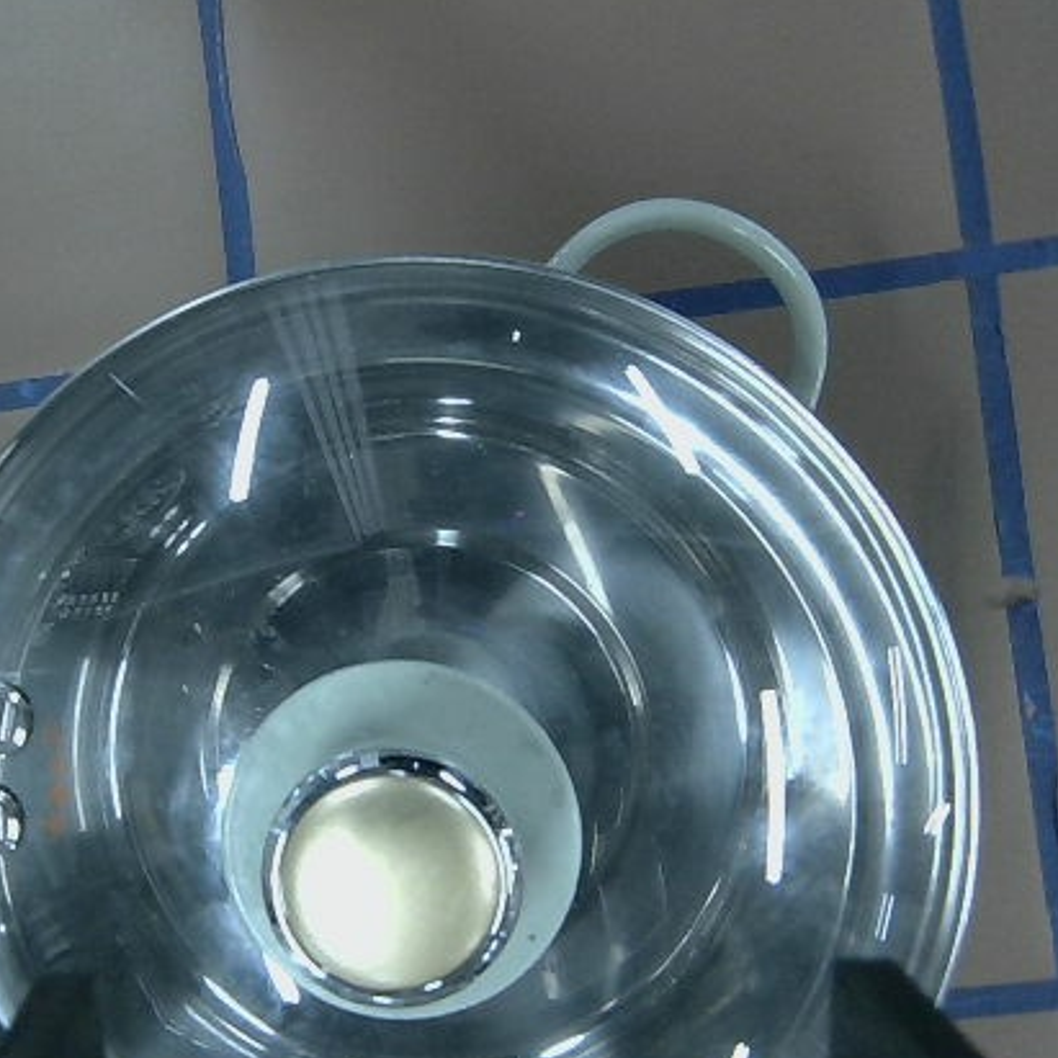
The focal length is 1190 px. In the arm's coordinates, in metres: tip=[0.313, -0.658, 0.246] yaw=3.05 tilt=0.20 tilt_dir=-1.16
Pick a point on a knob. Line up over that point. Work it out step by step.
Knob: pixel (395, 886)
Going straight down, the gripper lands at: (465, 930)
Offset right in the picture: about -0.011 m
Offset up in the picture: about 0.007 m
Picture right, in the arm's axes = (cos(yaw), sin(yaw)) = (cos(3.05), sin(3.05)) = (-0.996, 0.091)
Picture up, in the arm's axes = (-sin(yaw), cos(yaw)) = (-0.091, -0.996)
Move = offset right * picture right + offset up * picture up = -0.011 * (-0.996, 0.091) + 0.007 * (-0.091, -0.996) = (0.010, -0.008) m
Target = tip + move = (0.313, -0.658) + (0.010, -0.008) = (0.323, -0.666) m
Length of the move = sqrt(0.010^2 + (-0.008)^2) = 0.013 m
Lined up already (within 0.02 m)? 0.013 < 0.02, so yes
